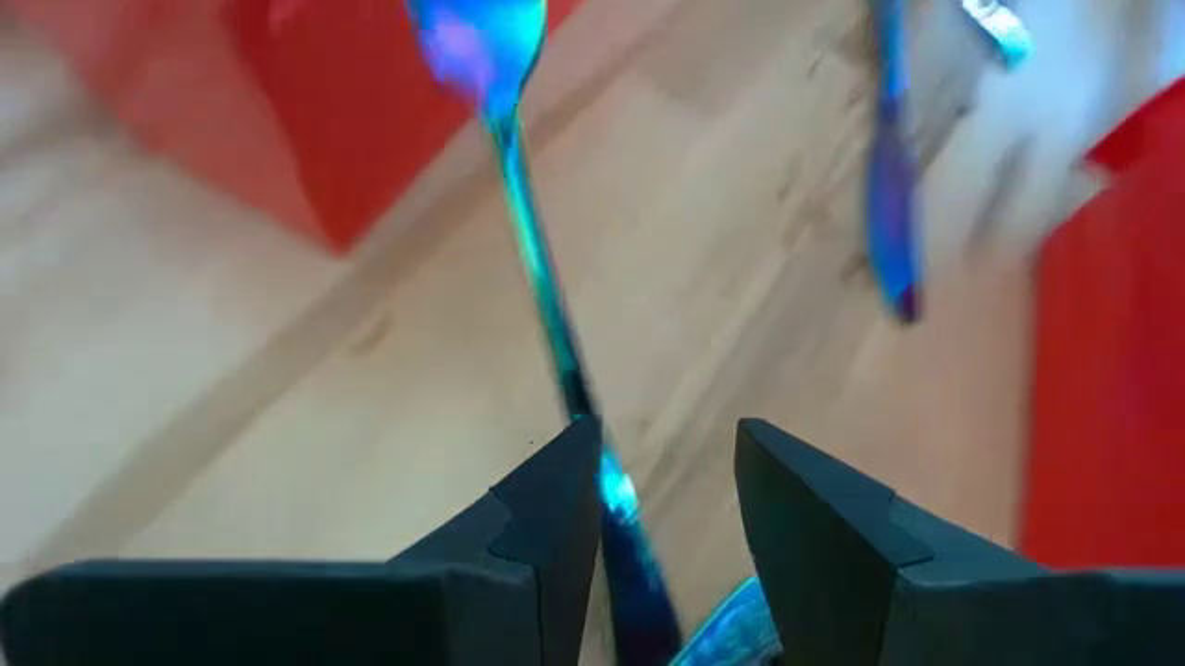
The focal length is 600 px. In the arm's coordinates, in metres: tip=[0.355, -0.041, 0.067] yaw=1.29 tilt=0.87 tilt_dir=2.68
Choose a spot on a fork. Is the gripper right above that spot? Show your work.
Fork: at (528, 261)
Going straight down, the gripper lands at: (584, 519)
Error right in the picture ≈ -0.021 m
Error up in the picture ≈ 0.079 m
Picture right, in the arm's axes = (cos(yaw), sin(yaw)) = (cos(1.29), sin(1.29)) = (0.277, 0.961)
Picture up, in the arm's axes = (-sin(yaw), cos(yaw)) = (-0.961, 0.277)
Move = error right × picture right + error up × picture up = -0.021 × (0.277, 0.961) + 0.079 × (-0.961, 0.277) = (-0.082, 0.002) m
New position = tip + move = (0.355, -0.041) + (-0.082, 0.002) = (0.273, -0.039) m
Length of the move = √((-0.082)² + 0.002²) = 0.082 m
Lined up (within 0.02 m)? 0.082 ≥ 0.02, so no
